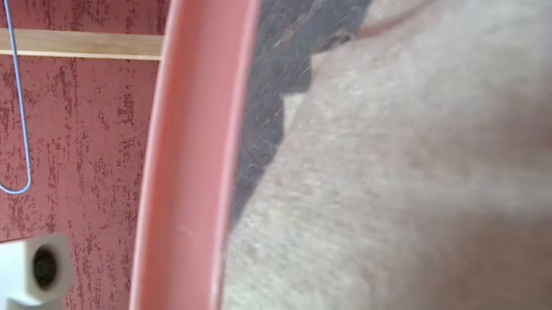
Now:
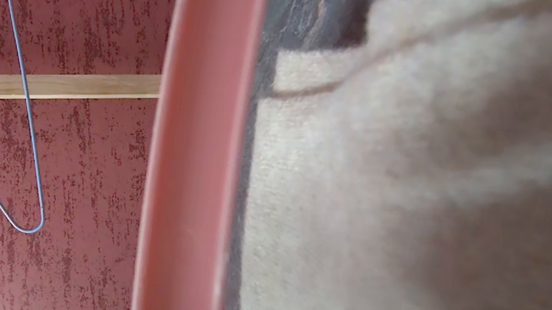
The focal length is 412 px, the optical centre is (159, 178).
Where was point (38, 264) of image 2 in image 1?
[20, 229]
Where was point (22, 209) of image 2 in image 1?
[4, 172]
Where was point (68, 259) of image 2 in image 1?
[51, 224]
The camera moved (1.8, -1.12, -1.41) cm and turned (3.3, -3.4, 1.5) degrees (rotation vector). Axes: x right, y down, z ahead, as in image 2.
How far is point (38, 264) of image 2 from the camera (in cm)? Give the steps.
Match in image 1: (20, 229)
Lens distortion: small
Without the rotation = (20, 229) rotated by (-3.3, 3.4, -1.5) degrees = (47, 255)
Shift in x = 47 − 38 = 9 px, too small to triangulate
Estimated depth ≈ 61.5 cm
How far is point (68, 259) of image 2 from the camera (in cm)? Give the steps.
Match in image 1: (51, 224)
Lens distortion: small
Without the rotation = (51, 224) rotated by (-3.3, 3.4, -1.5) degrees = (78, 250)
Shift in x = 78 − 68 = 10 px
Pixels from centre = 78 − 159 = -81 px
Depth = (focal length × move right − pixels from centre × move ahead) ÷ shift = (412 × 1.8 − (-81) × (-1.41)) ÷ 10 = (741.6 − 114.21) ÷ 10 = 627.39 ÷ 10 = 62.7 cm
